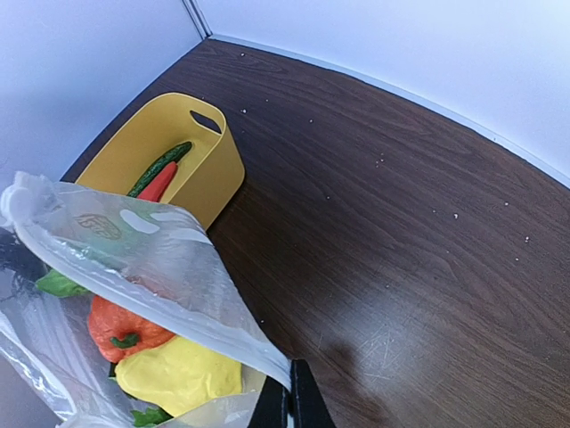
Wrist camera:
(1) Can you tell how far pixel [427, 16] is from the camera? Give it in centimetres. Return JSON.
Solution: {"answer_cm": 34.7}
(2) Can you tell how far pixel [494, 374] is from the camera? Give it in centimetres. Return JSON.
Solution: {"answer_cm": 26.7}
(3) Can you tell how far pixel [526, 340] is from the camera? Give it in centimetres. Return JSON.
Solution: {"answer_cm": 27.1}
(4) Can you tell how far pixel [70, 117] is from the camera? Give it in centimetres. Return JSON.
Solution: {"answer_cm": 63.0}
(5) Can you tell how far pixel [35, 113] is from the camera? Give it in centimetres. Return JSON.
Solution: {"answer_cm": 54.3}
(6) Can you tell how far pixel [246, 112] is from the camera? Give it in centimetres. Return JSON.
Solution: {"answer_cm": 54.8}
